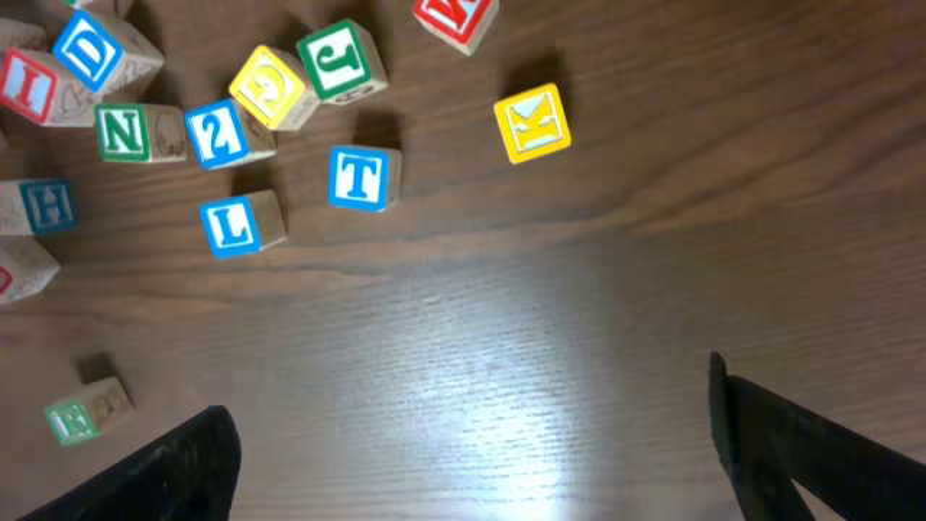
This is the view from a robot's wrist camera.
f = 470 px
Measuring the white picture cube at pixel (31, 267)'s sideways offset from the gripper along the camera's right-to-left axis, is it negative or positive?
positive
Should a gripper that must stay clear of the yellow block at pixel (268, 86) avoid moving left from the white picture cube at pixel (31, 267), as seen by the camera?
no
